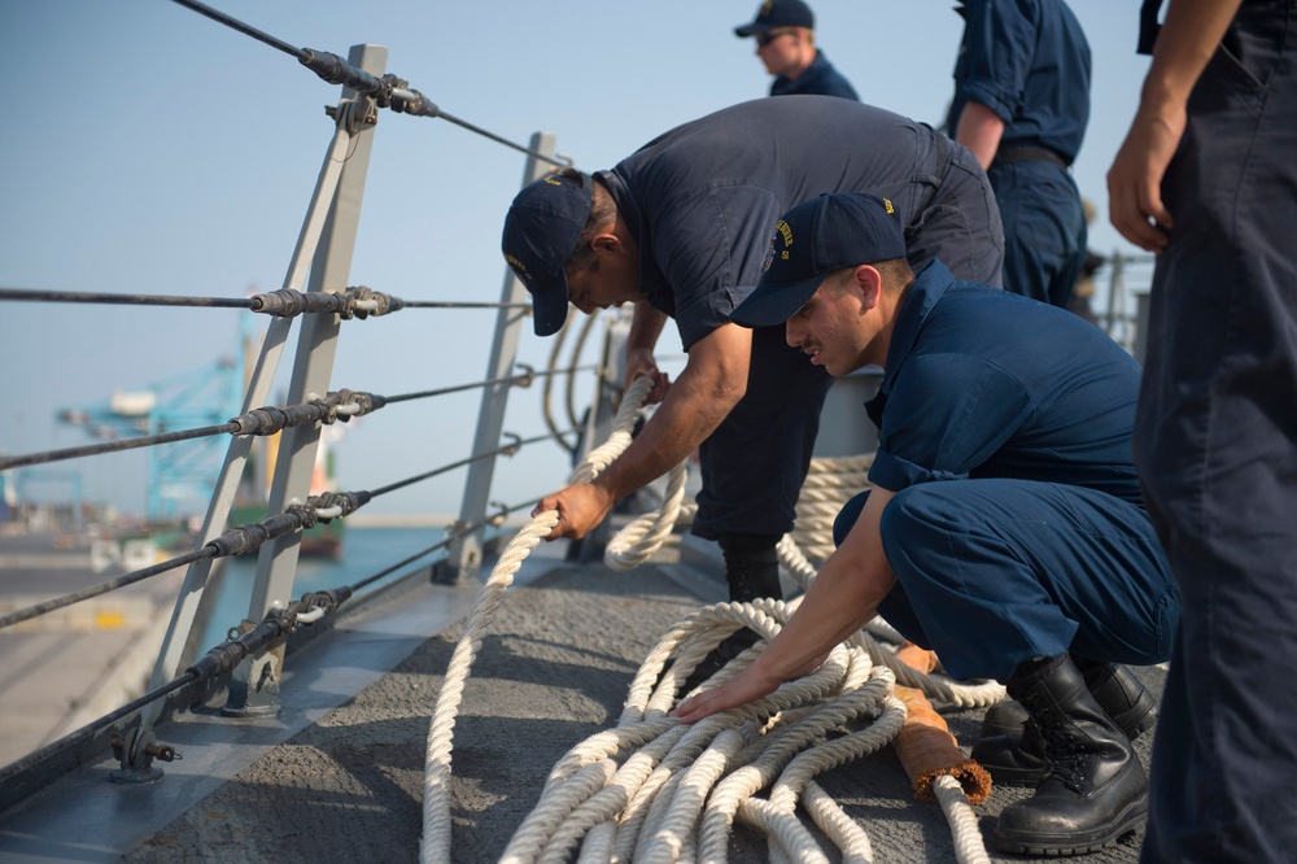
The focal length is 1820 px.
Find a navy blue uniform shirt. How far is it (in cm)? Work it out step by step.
Position in the image: (751, 186)
Endpoints: (638, 240), (926, 127)
Apparent size = sqrt((926 - 638)^2 + (240 - 127)^2) = 309 px
Physical size: about 50.2 cm
Distance = focal length * physical size / apparent size = 1820 * 50.2 / 309 = 295.7 cm
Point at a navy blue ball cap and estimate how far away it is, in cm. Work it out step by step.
Position in the image: (820, 252)
Endpoints: (730, 318), (889, 200)
Apparent size = sqrt((889 - 730)^2 + (318 - 200)^2) = 198 px
Physical size: about 27.5 cm
Distance = focal length * physical size / apparent size = 1820 * 27.5 / 198 = 252.8 cm
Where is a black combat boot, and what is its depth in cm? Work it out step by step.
Position in the image: (1075, 769)
Endpoints: (1060, 658), (1081, 852)
Apparent size = sqrt((1081 - 1060)^2 + (852 - 658)^2) = 195 px
Physical size: about 25.5 cm
Distance = focal length * physical size / apparent size = 1820 * 25.5 / 195 = 238.0 cm
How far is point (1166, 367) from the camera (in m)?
1.935
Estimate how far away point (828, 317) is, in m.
2.554
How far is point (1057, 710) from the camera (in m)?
2.402
